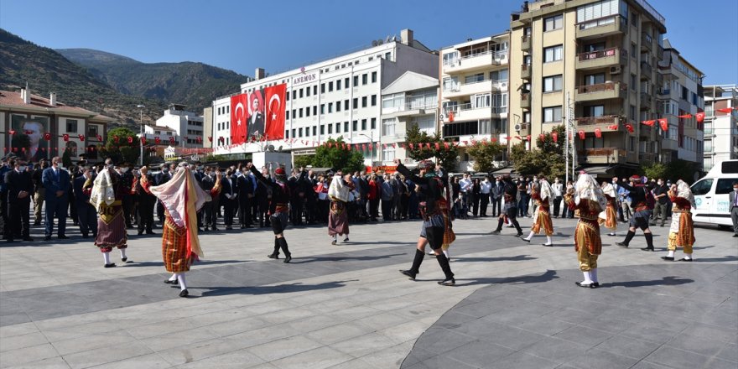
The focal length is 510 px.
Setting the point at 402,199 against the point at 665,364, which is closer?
the point at 665,364

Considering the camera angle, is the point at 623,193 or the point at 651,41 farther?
the point at 651,41

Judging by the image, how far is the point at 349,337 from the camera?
5422 millimetres

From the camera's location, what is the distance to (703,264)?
10.5 m

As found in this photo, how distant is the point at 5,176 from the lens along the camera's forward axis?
12.4 meters

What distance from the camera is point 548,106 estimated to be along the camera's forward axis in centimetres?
4391

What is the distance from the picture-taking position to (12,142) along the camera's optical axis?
70812mm

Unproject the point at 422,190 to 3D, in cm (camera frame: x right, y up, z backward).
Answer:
(85, -10, -816)

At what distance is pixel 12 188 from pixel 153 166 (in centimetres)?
1528

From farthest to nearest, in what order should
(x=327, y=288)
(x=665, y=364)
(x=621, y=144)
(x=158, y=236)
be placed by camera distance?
(x=621, y=144)
(x=158, y=236)
(x=327, y=288)
(x=665, y=364)

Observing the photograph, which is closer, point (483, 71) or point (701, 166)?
point (483, 71)

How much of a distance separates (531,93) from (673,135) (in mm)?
18626

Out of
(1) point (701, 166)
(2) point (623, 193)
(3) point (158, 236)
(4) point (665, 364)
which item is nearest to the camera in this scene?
(4) point (665, 364)

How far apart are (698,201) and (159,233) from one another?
18.5 metres

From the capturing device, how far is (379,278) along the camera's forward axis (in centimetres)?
850

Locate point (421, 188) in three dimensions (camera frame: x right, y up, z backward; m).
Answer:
(0.84, -0.06, -8.16)

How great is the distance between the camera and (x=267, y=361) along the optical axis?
4.70m

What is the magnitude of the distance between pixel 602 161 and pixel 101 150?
6840 cm

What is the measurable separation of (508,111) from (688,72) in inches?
1052

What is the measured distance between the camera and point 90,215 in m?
13.5

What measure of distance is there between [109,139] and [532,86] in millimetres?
65173

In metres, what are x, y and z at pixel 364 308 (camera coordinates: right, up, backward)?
(-0.06, -1.60, -6.61)

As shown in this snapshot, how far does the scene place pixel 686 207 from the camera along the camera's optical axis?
10.7 m
